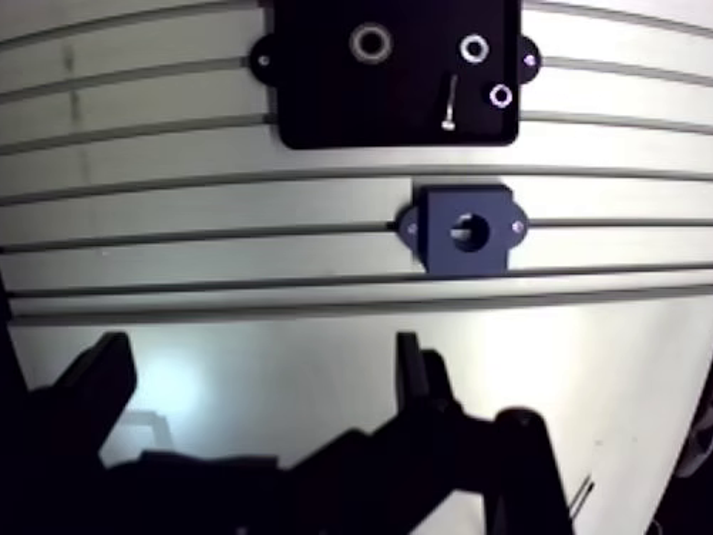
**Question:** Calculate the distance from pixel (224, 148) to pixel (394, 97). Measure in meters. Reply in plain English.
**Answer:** Somewhere around 0.149 metres.

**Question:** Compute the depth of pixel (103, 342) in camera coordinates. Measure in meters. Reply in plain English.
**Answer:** The depth is 0.152 metres.

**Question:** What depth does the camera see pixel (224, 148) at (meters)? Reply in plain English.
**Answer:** 0.447 metres, roughly.

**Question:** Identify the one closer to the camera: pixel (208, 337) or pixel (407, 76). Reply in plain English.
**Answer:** It looks like pixel (407, 76) is nearer.

